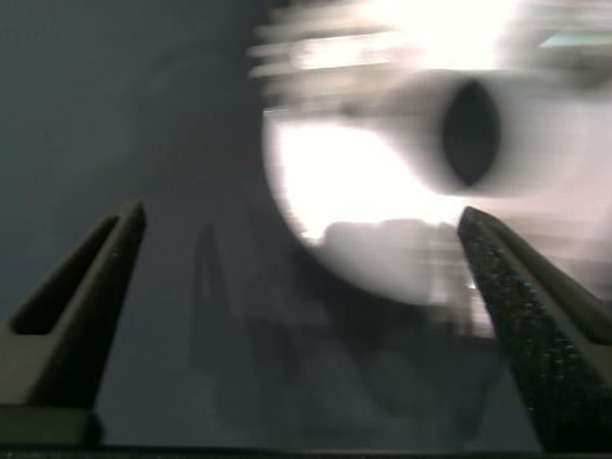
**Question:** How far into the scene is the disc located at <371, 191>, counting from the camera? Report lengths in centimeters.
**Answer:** 17.4cm

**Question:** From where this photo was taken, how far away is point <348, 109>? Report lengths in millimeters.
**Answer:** 175mm

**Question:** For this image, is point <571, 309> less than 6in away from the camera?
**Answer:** Yes

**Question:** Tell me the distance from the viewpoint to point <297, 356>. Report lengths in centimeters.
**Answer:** 17.9cm

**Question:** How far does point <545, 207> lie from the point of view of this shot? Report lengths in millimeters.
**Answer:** 172mm

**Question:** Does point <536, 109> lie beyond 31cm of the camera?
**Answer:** No

